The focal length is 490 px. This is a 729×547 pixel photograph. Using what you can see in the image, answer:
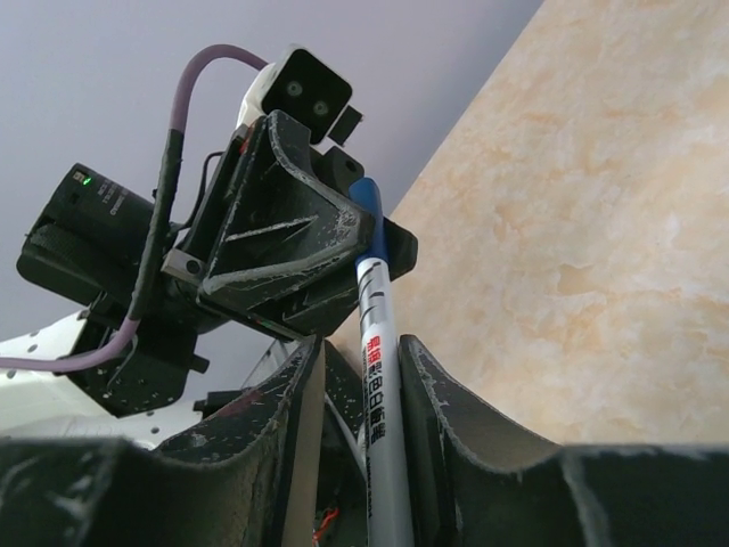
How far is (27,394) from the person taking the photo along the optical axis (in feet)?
1.077

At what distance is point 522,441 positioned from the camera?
0.072 m

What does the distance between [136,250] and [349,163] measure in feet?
0.409

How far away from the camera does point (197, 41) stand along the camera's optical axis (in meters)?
0.577

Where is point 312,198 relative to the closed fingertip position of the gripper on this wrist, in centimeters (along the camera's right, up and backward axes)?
(-1.9, 5.0, -4.2)

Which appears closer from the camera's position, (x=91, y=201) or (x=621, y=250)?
(x=91, y=201)

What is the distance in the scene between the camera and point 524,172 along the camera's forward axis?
49.9cm

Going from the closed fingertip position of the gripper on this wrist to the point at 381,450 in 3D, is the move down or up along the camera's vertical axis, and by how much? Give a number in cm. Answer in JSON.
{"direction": "down", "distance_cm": 1.8}

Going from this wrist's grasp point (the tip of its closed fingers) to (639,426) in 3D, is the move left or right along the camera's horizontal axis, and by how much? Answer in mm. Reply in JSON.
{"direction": "right", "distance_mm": 170}

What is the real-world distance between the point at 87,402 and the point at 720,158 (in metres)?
0.468

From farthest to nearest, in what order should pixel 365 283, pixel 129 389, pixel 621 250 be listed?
1. pixel 621 250
2. pixel 129 389
3. pixel 365 283

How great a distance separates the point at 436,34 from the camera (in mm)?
659

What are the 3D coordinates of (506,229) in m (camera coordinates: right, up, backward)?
(0.139, 0.043, -0.481)

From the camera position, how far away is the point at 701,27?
0.410 m

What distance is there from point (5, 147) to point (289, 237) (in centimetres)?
53.4

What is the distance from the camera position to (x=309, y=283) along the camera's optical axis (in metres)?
0.180

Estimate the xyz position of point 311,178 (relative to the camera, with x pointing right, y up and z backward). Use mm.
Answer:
(-21, 37, -193)

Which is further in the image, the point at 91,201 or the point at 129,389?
the point at 129,389

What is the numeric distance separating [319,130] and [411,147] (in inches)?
17.44

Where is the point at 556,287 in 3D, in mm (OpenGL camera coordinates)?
(157, -12, -398)

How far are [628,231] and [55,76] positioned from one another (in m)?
0.600

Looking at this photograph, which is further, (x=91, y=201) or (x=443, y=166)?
(x=443, y=166)

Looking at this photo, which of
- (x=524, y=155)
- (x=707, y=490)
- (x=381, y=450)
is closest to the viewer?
(x=707, y=490)

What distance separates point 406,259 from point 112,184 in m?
0.180

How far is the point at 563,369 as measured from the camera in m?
0.357

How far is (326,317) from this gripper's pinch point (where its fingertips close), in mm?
59

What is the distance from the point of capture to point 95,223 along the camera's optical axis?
257mm
